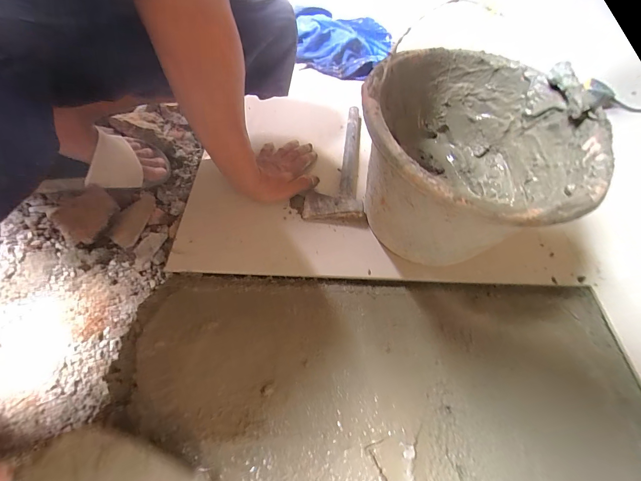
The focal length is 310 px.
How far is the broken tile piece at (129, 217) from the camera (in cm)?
50.2
